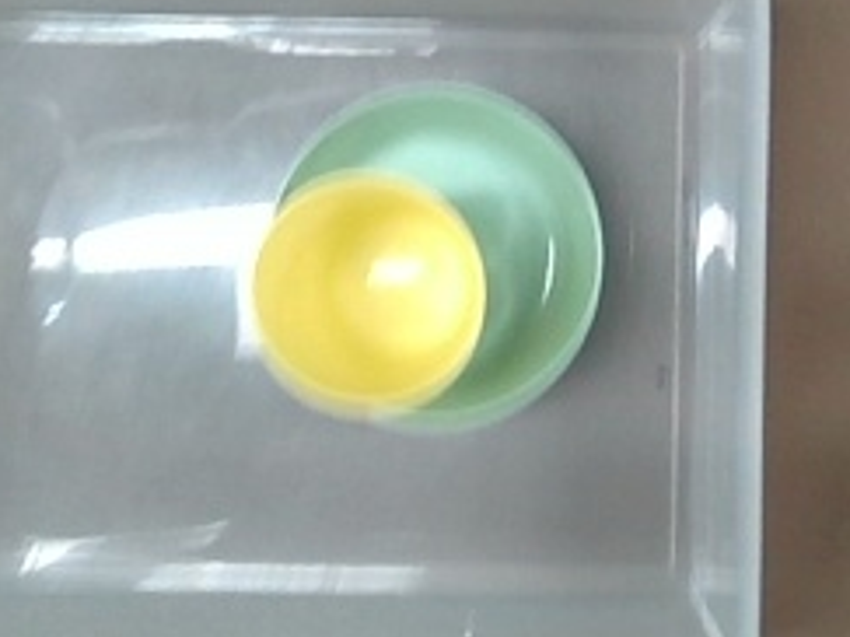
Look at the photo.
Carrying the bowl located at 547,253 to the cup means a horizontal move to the left in the frame.
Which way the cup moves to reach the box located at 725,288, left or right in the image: right.
